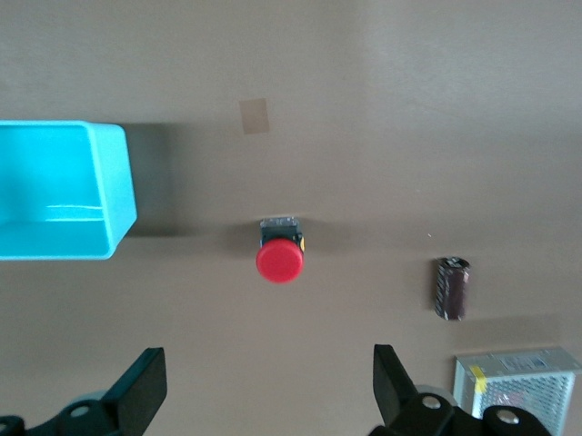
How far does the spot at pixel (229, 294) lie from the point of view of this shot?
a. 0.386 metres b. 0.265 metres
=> a
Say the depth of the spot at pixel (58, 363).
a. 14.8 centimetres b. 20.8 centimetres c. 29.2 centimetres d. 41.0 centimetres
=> d
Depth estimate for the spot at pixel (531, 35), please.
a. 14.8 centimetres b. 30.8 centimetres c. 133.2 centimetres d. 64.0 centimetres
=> b
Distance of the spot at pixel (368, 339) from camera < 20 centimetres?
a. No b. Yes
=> a
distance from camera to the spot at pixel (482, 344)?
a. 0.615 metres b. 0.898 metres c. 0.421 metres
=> c
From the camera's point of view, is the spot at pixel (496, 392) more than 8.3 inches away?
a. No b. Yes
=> b
